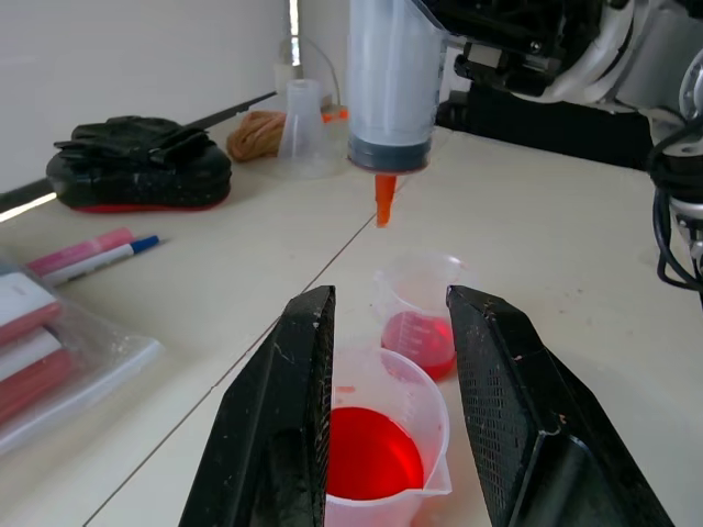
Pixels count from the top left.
How far is the black case from where the picture was taken? Use m. Number only.

0.509

How long does the black case measure from end to end? Use m. Number only.

0.216

